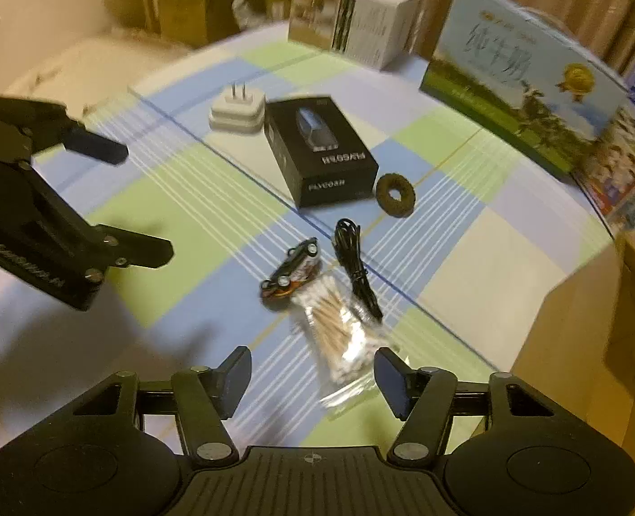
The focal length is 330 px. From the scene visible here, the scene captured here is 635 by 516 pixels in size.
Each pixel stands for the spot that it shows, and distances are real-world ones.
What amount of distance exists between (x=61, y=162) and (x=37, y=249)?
31.5cm

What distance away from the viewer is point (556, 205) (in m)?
0.39

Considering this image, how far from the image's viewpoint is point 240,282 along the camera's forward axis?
10.43 inches

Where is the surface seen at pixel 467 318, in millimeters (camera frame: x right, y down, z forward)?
(134, 53, 276)

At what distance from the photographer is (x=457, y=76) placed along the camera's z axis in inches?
16.45

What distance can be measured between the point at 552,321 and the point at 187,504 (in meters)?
0.31

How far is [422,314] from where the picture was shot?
27.2 cm

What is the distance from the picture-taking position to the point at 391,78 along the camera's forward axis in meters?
0.48

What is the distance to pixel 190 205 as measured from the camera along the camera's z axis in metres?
0.30

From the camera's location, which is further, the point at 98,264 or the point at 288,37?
the point at 288,37

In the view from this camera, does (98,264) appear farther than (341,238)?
No

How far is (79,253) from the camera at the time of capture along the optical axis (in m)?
0.11

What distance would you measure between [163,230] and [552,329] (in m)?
0.35

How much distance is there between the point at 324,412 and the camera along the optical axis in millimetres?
220

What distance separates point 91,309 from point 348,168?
251 mm

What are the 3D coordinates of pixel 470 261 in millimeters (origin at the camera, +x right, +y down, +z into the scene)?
(152, 2, 311)

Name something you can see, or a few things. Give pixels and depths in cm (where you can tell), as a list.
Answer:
- dark brown hair tie (396,195)
- small black toy car (291,269): 25.0 cm
- coiled black cable (356,264)
- black product box (320,152): 29.4 cm
- white plug adapter (238,109): 34.5 cm

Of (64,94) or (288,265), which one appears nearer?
(288,265)
